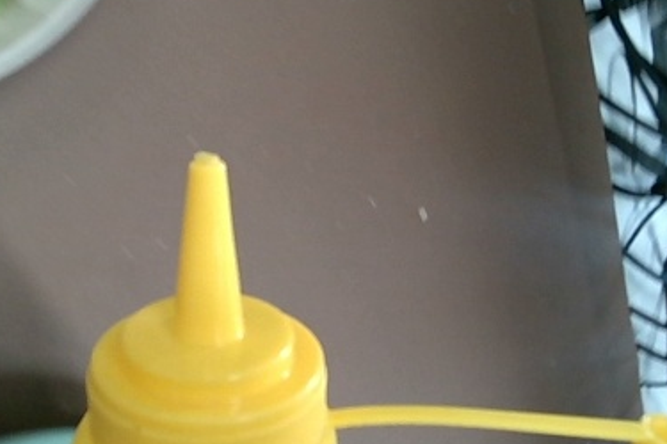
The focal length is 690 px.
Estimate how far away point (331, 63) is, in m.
0.30
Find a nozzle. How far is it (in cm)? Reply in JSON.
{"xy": [210, 249], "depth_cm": 9.8}
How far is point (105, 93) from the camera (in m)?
0.25
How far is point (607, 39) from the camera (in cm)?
40.6
